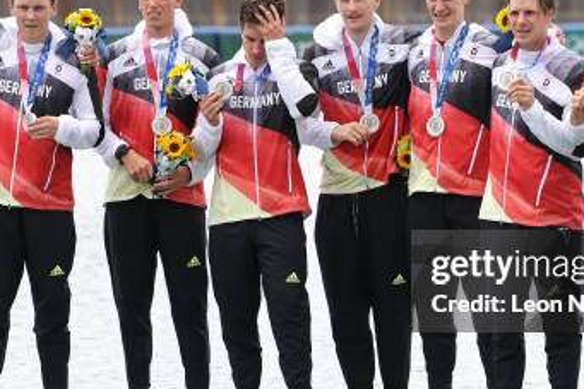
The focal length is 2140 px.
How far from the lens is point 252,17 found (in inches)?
344

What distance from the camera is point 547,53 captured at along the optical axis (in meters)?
8.51

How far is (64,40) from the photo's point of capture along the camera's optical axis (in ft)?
29.1

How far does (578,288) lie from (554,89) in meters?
0.79

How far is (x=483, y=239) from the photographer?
28.2 ft

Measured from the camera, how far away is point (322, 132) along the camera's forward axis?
867cm

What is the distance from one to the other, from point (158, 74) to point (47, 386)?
4.48ft

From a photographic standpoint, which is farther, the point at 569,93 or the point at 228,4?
the point at 228,4

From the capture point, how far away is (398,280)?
8.85 metres

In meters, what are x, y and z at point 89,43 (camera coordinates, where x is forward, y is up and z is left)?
(8.76, 0.62, 0.83)

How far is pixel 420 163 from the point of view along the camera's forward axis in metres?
8.72

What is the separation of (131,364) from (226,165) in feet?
3.02

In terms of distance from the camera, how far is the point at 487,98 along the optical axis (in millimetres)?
8721

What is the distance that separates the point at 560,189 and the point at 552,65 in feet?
1.62

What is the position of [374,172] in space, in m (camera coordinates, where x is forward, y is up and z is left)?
(8.82, 0.09, -0.34)

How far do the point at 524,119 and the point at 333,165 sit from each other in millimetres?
905

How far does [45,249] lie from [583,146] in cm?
223

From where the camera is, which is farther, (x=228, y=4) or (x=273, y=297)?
(x=228, y=4)

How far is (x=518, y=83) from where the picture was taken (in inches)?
324

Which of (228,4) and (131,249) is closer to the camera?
(131,249)

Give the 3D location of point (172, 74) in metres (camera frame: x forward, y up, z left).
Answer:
(8.70, 0.49, 0.49)
